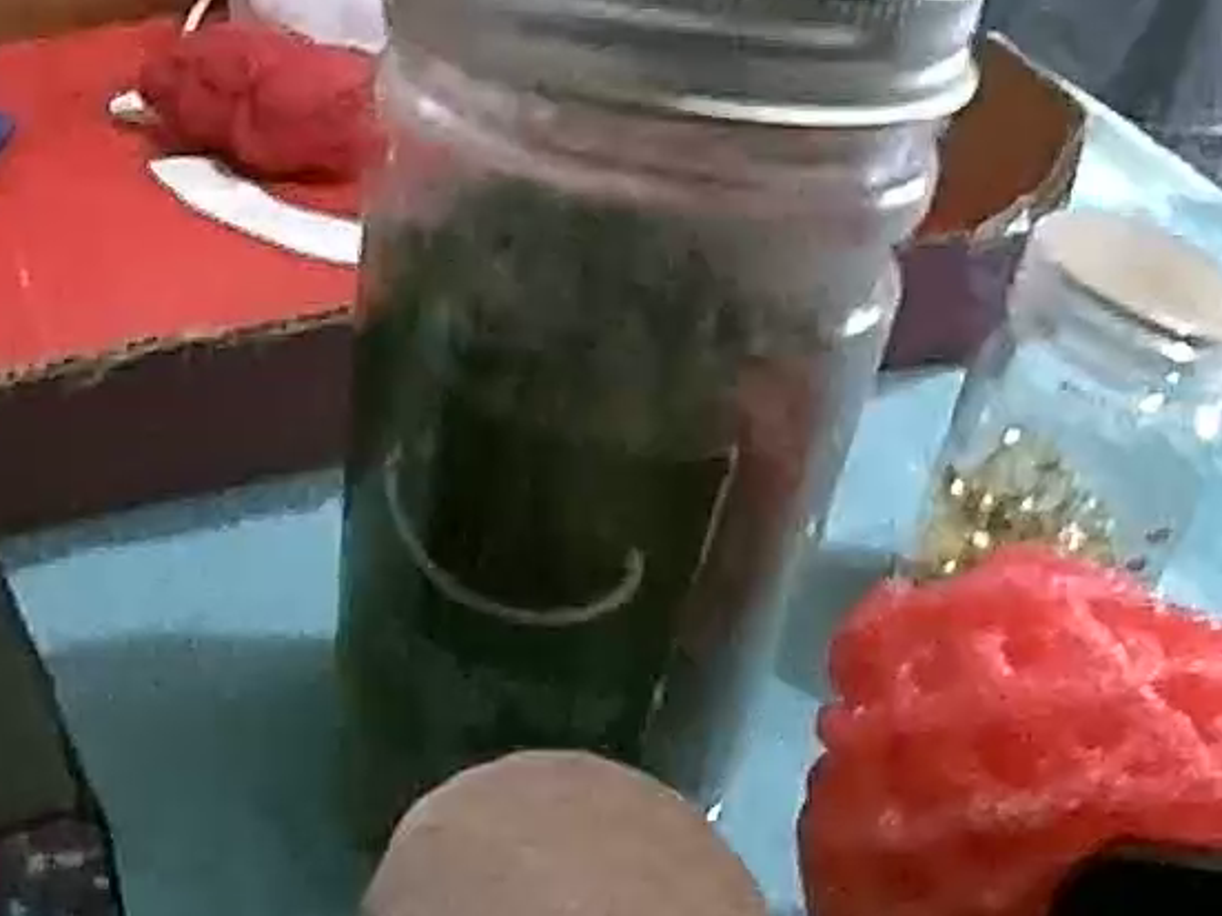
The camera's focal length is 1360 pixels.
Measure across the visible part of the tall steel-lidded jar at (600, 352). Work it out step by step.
True span ~ 5.3 cm
Edge pixels: (360, 336), (875, 371)
Span in pixels = sqrt((875 - 360)**2 + (371 - 336)**2) = 516 px
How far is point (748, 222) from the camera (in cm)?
11.3
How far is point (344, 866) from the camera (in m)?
0.184
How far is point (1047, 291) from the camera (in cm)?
19.1
